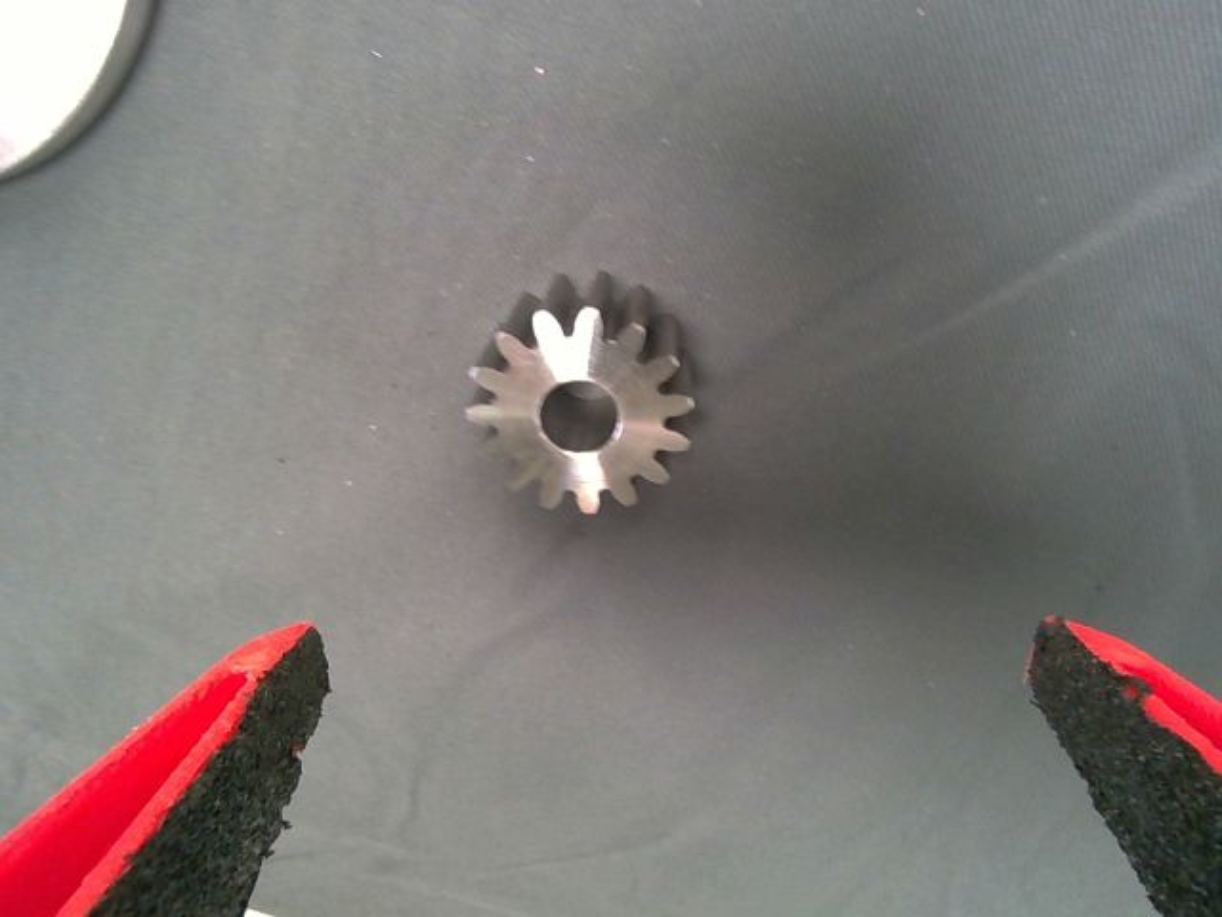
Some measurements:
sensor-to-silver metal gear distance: 0.13 m.
